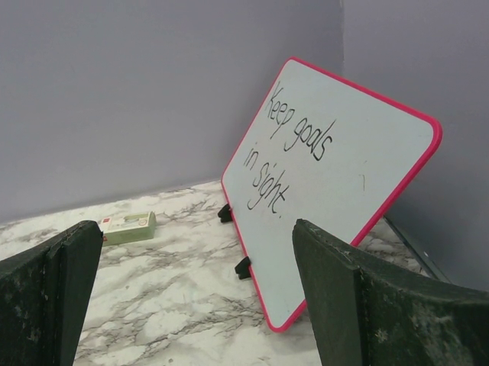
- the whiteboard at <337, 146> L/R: right
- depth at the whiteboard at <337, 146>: 0.416 m
